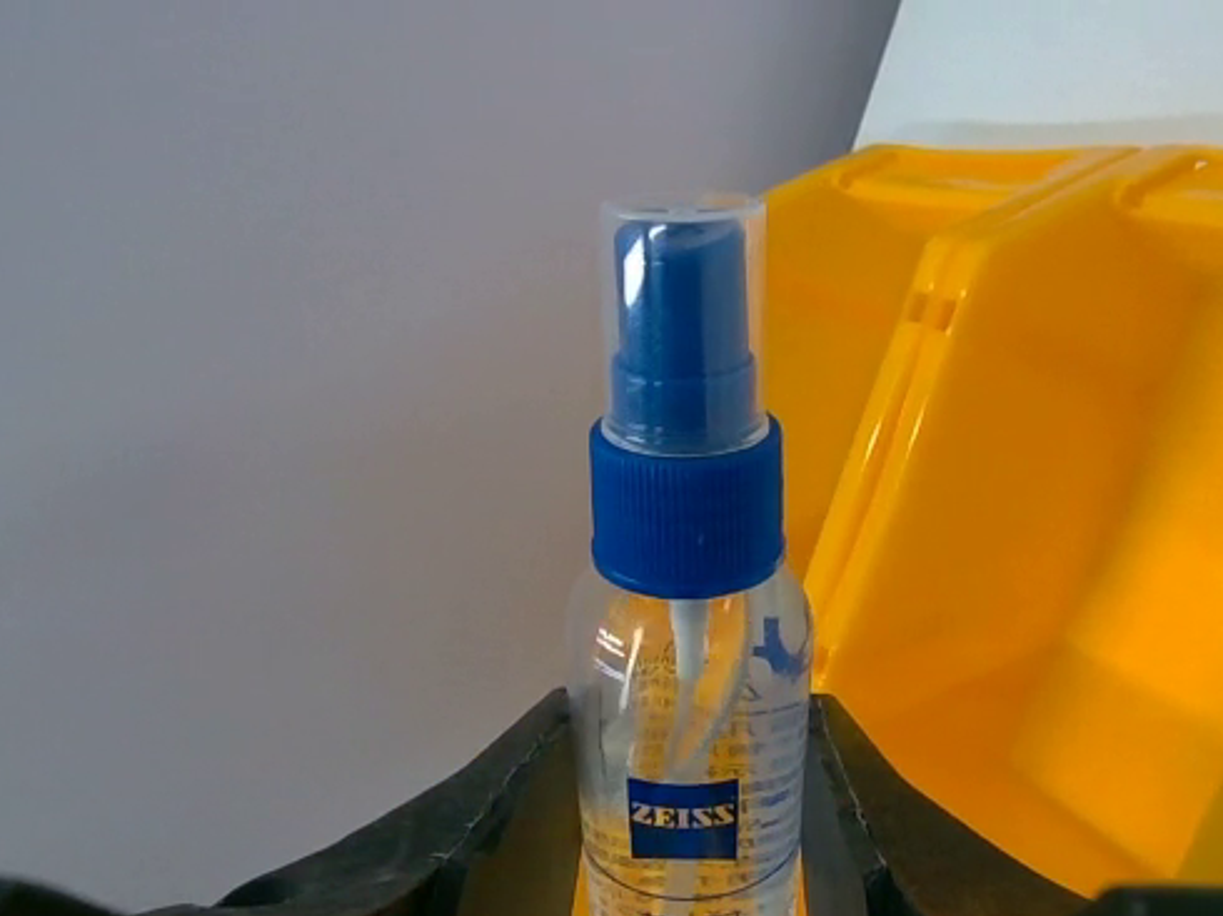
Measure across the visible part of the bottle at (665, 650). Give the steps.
Physical span ≈ 3.0 cm
Endpoints: (572, 650), (809, 650)
Apparent span = 809 − 572 = 237 px
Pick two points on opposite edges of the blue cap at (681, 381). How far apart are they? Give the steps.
Physical span ≈ 4.3 cm
Endpoints: (674, 206), (691, 597)
Apparent span = √((691 − 674)² + (597 − 206)²) = 391 px
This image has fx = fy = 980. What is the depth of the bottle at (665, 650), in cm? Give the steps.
Depth = focal length × physical span / apparent span = 980 × 3.0 / 237 = 12.4 cm
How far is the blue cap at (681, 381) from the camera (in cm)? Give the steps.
Depth = focal length × physical span / apparent span = 980 × 4.3 / 391 = 10.8 cm
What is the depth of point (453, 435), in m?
0.419
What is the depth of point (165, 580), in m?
0.388
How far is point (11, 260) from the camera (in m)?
0.331
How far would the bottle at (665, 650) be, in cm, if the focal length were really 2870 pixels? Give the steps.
Depth = focal length × physical span / apparent span = 2870 × 3.0 / 237 = 36.3 cm
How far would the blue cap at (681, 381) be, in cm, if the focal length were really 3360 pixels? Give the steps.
Depth = focal length × physical span / apparent span = 3360 × 4.3 / 391 = 37.0 cm
